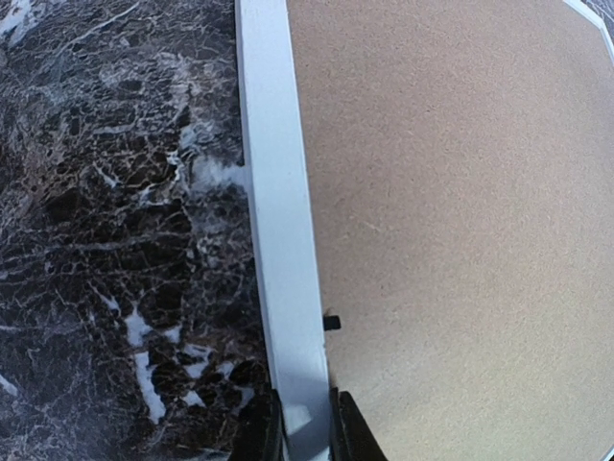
How far from the camera would you say point (406, 41) is?
A: 10.6 cm
B: 5.2 cm
C: 44.9 cm
D: 21.9 cm

A

How far from the camera would you say point (255, 172) is?
A: 17.4 cm
B: 8.9 cm

B

How far from the camera would you say point (121, 129) is?
A: 4.6 cm
B: 9.0 cm

B

How far from the camera would you say point (376, 138) is?
A: 10.3 cm
B: 6.1 cm

A

